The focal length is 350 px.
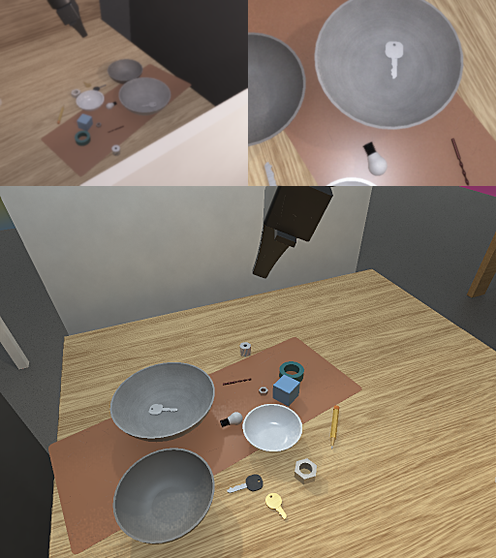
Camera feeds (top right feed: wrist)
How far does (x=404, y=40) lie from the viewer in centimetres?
48.2

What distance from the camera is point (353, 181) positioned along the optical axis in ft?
1.338

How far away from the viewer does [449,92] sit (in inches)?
16.58

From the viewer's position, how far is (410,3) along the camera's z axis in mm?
453

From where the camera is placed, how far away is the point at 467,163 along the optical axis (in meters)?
0.447

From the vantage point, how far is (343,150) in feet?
1.459

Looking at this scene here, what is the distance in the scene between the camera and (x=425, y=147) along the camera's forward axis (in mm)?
450

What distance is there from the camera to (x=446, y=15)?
0.503m
